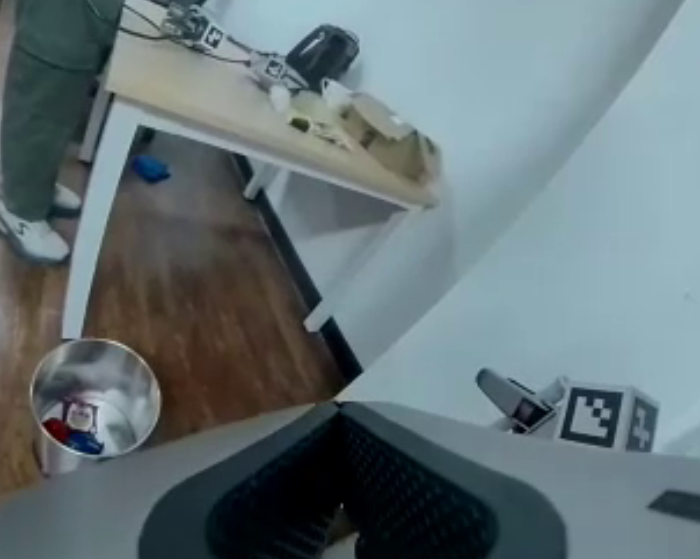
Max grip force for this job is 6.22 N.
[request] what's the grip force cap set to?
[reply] The grip force is capped at 6.22 N.
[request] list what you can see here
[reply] A wooden-topped table with a black bag and some brown packaging on it, a metal bin, a blue item on the floor, a person's legs and white shoes, and some black-and-white marker tags.
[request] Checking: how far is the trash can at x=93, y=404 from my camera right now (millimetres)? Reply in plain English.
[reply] Measured from the camera, the trash can at x=93, y=404 is 766 millimeters away.
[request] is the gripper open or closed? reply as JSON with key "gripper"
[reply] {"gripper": "closed"}
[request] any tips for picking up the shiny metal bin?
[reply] Grip it by the rim and keep it upright so the stuff inside doesn't spill.
